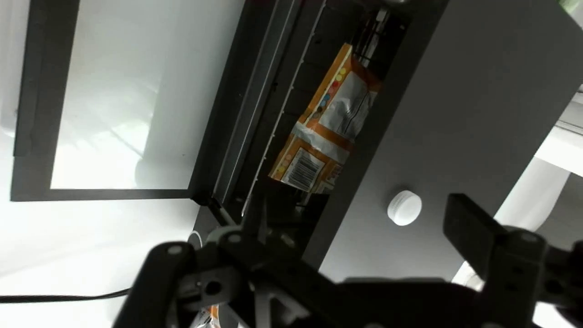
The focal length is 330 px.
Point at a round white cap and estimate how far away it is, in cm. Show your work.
Position in the image: (403, 210)
Edges: (392, 220), (417, 195)
Apparent size = sqrt((417 - 392)**2 + (220 - 195)**2) = 35 px
Real size ~ 2.6 cm
Depth = focal length * real size / apparent size = 330 * 2.6 / 35 = 24.5 cm
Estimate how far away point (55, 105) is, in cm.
25.6
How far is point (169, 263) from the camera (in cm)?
10.1
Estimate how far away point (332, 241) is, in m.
0.237
